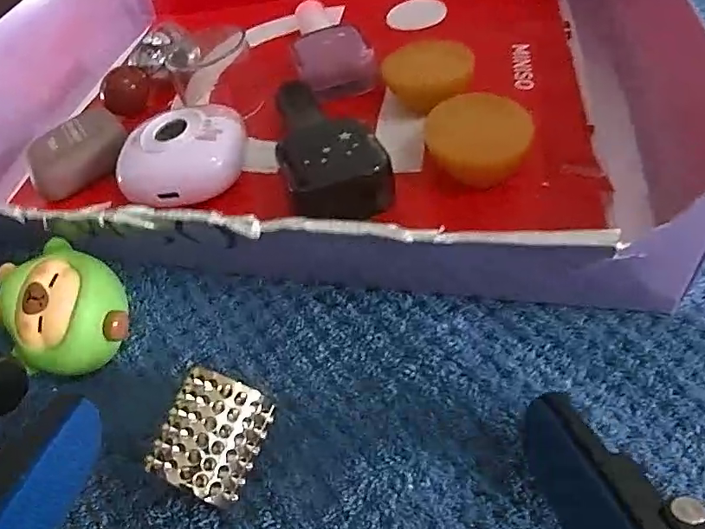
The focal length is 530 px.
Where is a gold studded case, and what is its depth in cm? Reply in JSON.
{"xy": [217, 422], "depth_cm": 12.0}
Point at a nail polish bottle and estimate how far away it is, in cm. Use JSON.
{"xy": [333, 59], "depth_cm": 22.1}
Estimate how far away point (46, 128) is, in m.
0.279
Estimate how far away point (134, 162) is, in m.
0.193
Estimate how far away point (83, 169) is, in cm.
21.3
